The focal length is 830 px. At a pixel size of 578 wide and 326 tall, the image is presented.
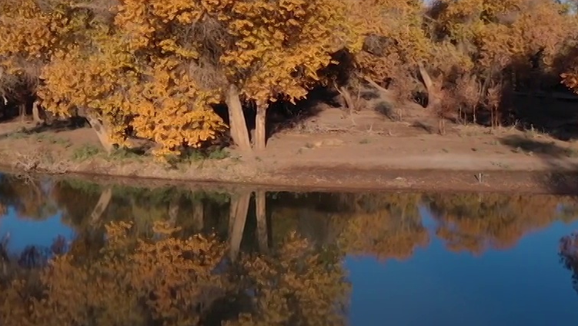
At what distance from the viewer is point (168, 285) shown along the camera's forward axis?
14.7 meters

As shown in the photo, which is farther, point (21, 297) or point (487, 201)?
point (487, 201)

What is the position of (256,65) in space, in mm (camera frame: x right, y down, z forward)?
(-1012, -3044, 26014)

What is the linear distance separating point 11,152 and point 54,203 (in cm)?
920

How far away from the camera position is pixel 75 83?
26.3 metres

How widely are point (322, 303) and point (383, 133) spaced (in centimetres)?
2049

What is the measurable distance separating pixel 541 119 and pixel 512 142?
12154 mm

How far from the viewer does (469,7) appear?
148 ft

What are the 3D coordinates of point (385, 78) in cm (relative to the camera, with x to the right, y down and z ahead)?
(518, -448, 4400)

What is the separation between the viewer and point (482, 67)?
41.6 m

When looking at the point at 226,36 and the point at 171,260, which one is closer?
the point at 171,260

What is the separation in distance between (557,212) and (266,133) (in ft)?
49.6

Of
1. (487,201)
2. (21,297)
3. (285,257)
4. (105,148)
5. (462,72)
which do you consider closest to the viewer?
(21,297)

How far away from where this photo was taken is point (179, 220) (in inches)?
821

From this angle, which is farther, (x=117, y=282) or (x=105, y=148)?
(x=105, y=148)

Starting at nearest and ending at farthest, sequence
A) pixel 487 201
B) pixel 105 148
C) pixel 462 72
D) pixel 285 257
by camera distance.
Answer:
1. pixel 285 257
2. pixel 487 201
3. pixel 105 148
4. pixel 462 72

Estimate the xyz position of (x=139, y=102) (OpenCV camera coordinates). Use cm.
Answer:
(-467, -189, 2619)

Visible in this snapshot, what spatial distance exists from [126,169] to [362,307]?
16.0m

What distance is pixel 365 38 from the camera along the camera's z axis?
37.6 m

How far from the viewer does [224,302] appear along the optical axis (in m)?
13.7

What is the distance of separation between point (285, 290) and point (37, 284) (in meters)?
4.41

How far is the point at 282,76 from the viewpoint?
25.3 m

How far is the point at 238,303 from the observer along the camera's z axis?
1365cm
